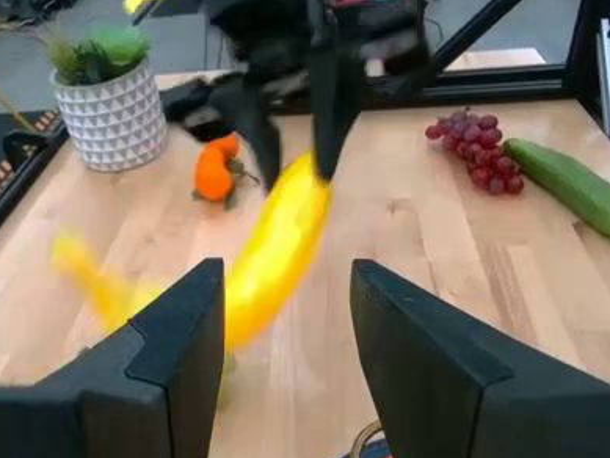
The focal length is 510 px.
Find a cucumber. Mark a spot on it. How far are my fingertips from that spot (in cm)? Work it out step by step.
Where the fingertips would meet: pixel (286, 288), depth ~ 11.0 cm
Cucumber: pixel (588, 195), depth ~ 47.8 cm
Ahead = object depth - fingertip depth = 47.8 - 11.0 = 36.8 cm
Right of the fingertips ~ 32.3 cm
Down from the fingertips ~ -2.3 cm
Total distance = sqrt(ahead**2 + right**2 + down**2) = sqrt(36.8**2 + 32.3**2 + (-2.3)**2) = 49.0 cm
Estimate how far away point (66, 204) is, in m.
0.642
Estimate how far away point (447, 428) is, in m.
0.066
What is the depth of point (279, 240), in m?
0.279
